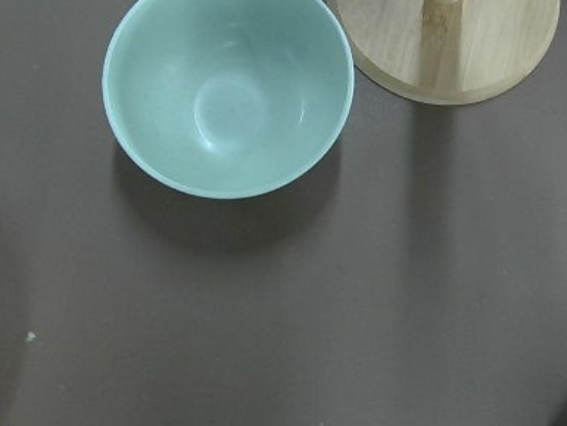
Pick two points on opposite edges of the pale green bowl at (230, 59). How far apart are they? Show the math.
Actual size ≈ 13.3 cm
Opposite edges: (103, 81), (352, 81)
Size in pixels = 352 − 103 = 249 px
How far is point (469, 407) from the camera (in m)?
0.380
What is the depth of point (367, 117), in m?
0.421
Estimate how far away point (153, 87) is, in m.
0.394
